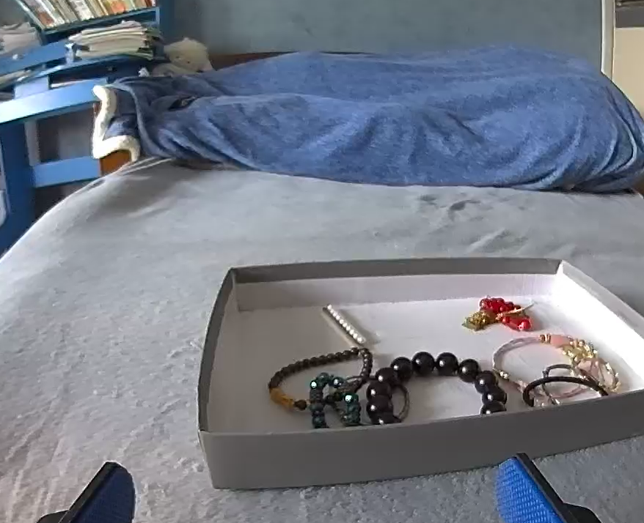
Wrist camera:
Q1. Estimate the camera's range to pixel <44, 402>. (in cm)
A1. Around 22.9 cm

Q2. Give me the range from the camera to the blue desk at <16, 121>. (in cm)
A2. Around 130.9 cm

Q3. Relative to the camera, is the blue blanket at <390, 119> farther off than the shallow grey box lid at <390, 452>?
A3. Yes

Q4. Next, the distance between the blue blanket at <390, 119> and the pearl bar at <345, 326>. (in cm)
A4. Around 78.6 cm

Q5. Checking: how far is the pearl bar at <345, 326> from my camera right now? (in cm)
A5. Around 31.7 cm

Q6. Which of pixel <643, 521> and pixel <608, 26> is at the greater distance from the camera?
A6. Pixel <608, 26>

